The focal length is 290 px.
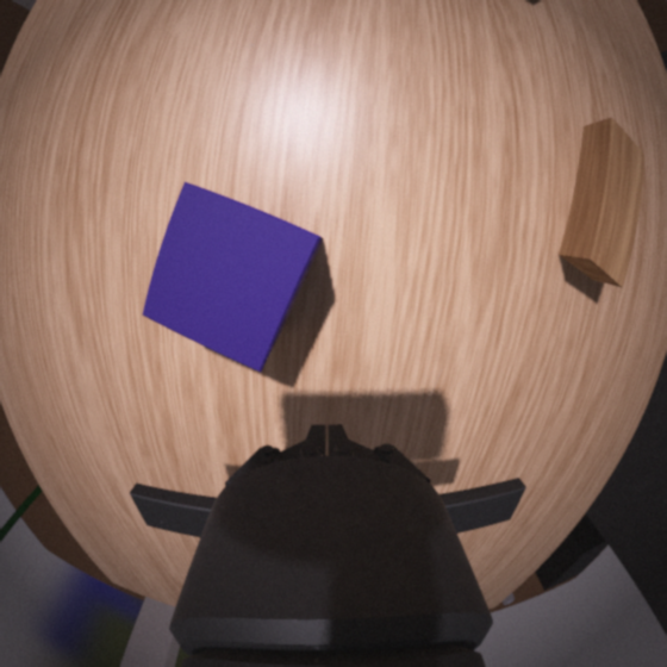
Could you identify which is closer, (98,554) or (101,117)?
(101,117)

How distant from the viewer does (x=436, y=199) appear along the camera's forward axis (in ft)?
0.36

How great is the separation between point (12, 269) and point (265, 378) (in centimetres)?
19.9

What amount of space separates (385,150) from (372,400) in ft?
0.37

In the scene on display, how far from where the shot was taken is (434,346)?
13.1cm

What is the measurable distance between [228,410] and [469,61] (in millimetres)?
215

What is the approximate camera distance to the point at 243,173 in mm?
106

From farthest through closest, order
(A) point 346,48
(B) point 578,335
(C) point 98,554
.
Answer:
1. (C) point 98,554
2. (B) point 578,335
3. (A) point 346,48

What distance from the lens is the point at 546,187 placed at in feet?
0.35

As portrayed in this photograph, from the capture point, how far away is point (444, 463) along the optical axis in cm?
15.4

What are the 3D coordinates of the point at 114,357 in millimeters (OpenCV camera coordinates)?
(-120, 13, 130)

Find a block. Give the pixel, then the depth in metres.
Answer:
(604, 204), 0.086 metres

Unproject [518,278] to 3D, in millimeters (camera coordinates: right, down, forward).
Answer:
(90, -27, 121)

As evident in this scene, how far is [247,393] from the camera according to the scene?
0.448ft

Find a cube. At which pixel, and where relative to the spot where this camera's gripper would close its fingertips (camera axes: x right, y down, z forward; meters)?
[228, 274], offset (-0.026, -0.060, -0.041)

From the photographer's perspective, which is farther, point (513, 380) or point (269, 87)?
point (513, 380)

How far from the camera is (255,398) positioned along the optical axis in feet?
0.45

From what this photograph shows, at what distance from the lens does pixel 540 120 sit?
0.10 meters

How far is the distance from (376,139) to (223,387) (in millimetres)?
133
